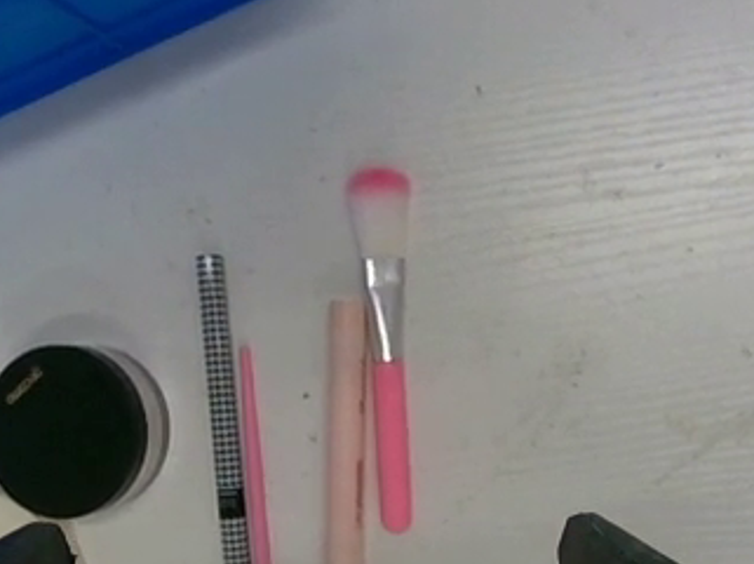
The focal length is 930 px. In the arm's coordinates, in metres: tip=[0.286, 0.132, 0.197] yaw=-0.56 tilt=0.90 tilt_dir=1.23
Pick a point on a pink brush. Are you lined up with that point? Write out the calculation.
Pink brush: at (379, 191)
Where the gripper would land if it went straight down: (471, 468)
Gap right in the picture: about -0.028 m
Gap up in the picture: about 0.094 m
Picture right, in the arm's axes = (cos(yaw), sin(yaw)) = (cos(-0.56), sin(-0.56)) = (0.847, -0.531)
Picture up, in the arm's axes = (-sin(yaw), cos(yaw)) = (0.531, 0.847)
Move = gap right * picture right + gap up * picture up = -0.028 * (0.847, -0.531) + 0.094 * (0.531, 0.847) = (0.026, 0.094) m
Target = tip + move = (0.286, 0.132) + (0.026, 0.094) = (0.312, 0.226) m
Distance to move = sqrt(0.026^2 + 0.094^2) = 0.098 m
Lined up (within 0.02 m)? 0.098 >= 0.02, so no
